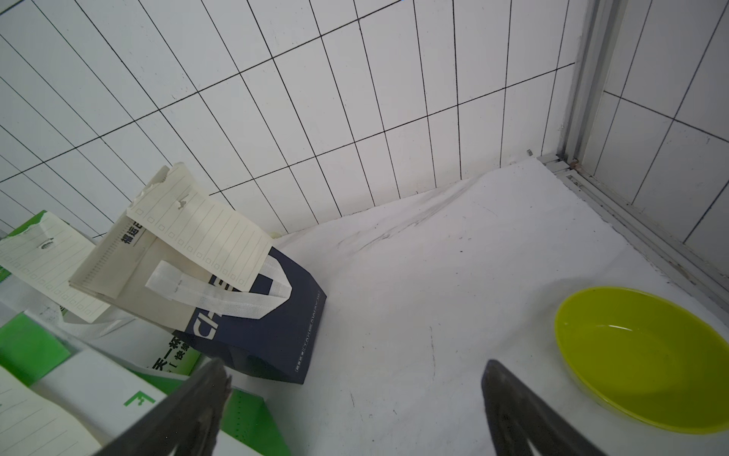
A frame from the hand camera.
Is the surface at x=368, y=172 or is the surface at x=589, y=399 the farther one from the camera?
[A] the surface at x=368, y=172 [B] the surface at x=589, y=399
[A] the surface at x=368, y=172

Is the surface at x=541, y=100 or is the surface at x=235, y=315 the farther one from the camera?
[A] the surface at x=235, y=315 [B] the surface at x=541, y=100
[B] the surface at x=541, y=100

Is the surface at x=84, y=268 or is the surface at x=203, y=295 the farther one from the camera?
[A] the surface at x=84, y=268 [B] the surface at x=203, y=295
[B] the surface at x=203, y=295

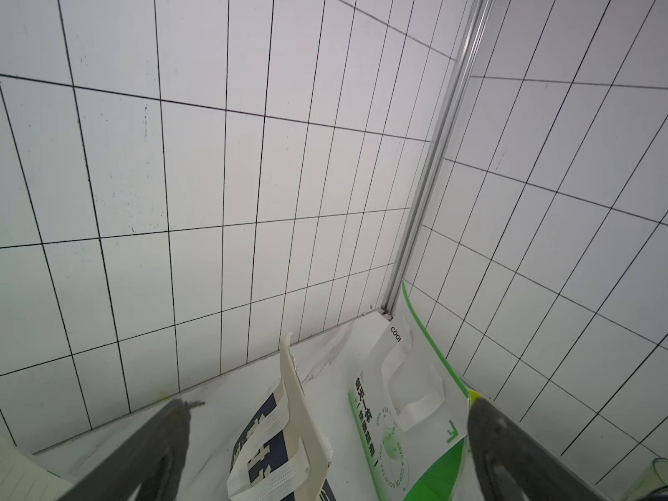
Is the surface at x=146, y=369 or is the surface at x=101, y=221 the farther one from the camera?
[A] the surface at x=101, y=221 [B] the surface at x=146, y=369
[B] the surface at x=146, y=369

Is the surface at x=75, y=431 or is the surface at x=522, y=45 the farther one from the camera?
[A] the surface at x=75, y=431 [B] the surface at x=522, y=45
[B] the surface at x=522, y=45

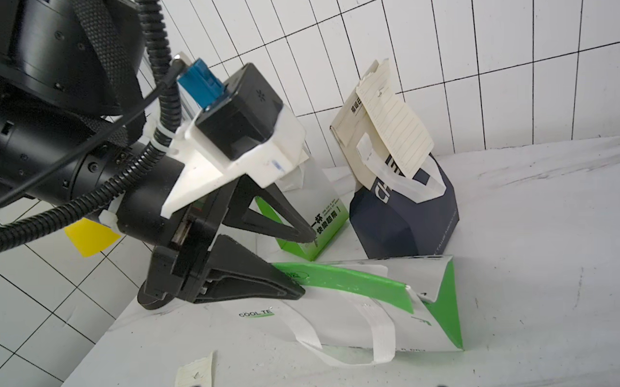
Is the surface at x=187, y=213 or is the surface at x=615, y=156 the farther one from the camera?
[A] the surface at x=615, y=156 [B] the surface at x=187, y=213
[A] the surface at x=615, y=156

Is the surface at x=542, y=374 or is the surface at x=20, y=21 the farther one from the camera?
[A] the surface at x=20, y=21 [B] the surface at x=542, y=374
[B] the surface at x=542, y=374

